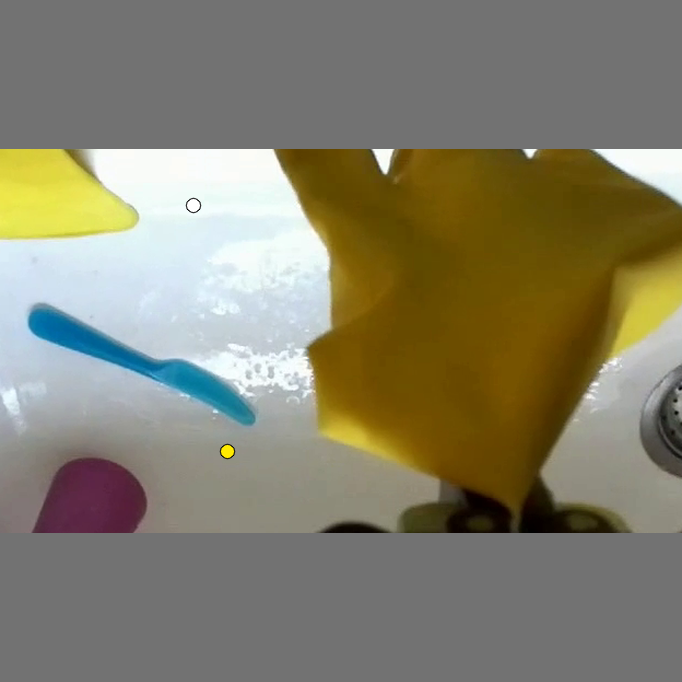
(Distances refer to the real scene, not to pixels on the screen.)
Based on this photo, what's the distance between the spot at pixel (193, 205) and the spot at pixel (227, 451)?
Just about 19.3 cm.
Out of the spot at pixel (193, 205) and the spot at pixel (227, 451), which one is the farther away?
My answer is the spot at pixel (227, 451).
